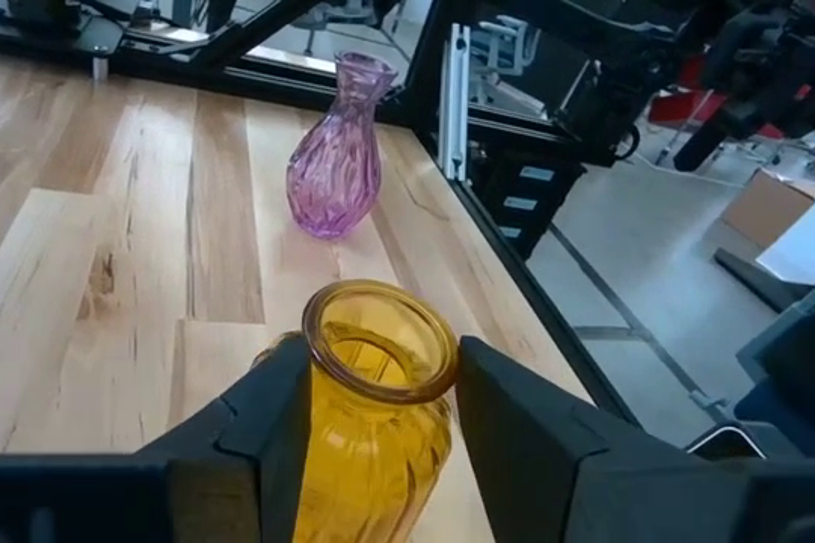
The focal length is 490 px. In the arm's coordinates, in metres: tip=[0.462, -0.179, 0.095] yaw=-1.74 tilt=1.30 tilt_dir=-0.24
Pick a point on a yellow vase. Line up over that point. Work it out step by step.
Yellow vase: pixel (373, 395)
Spot straight below the gripper: (383, 377)
Offset right in the picture: about -0.006 m
Offset up in the picture: about -0.014 m
Picture right, in the arm's axes = (cos(yaw), sin(yaw)) = (cos(-1.74), sin(-1.74)) = (-0.168, -0.986)
Picture up, in the arm's axes = (-sin(yaw), cos(yaw)) = (0.986, -0.168)
Move = offset right * picture right + offset up * picture up = -0.006 * (-0.168, -0.986) + (-0.014) * (0.986, -0.168) = (-0.013, 0.008) m
New position = tip + move = (0.462, -0.179) + (-0.013, 0.008) = (0.449, -0.171) m
Distance to move = sqrt((-0.013)^2 + 0.008^2) = 0.015 m
Already lined up (within 0.02 m)? 0.015 < 0.02, so yes
